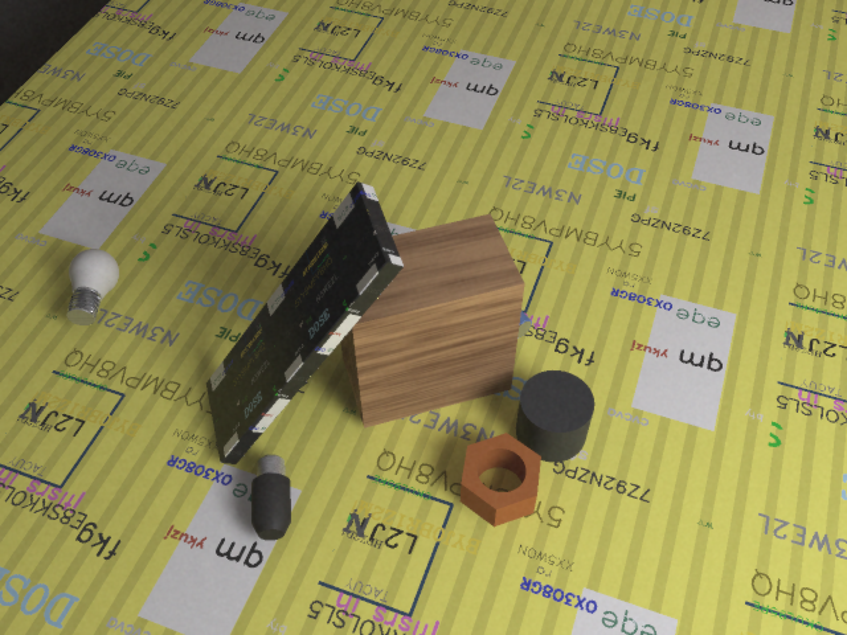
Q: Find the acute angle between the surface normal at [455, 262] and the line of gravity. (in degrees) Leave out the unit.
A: 0
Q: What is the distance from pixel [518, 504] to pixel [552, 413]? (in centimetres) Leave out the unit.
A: 5.1
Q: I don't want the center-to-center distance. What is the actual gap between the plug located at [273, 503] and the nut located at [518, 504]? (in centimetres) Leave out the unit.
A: 8.7
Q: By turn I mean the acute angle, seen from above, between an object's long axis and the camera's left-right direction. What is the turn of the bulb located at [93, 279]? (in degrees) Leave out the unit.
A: 90
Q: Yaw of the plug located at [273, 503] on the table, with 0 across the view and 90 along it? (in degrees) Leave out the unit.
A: 84
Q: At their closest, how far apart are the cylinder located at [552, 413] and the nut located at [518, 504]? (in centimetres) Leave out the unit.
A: 0.8
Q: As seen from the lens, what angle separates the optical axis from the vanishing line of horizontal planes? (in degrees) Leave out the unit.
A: 52
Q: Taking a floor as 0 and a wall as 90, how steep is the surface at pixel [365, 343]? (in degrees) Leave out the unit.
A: 90
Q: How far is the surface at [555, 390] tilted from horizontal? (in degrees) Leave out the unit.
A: 0
